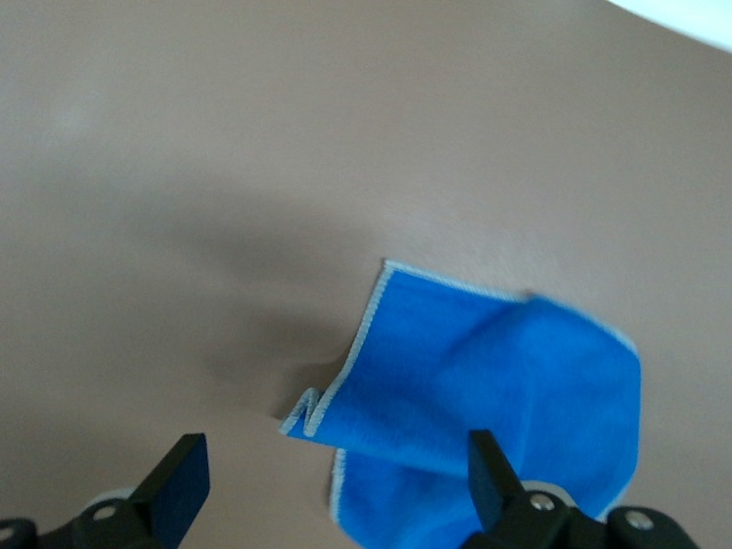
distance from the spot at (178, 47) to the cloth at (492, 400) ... 291 mm.
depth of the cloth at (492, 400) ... 270 mm.
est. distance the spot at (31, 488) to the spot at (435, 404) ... 265 mm.
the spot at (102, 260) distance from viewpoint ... 278 mm.
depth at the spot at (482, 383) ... 271 mm.
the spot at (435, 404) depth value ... 266 mm.
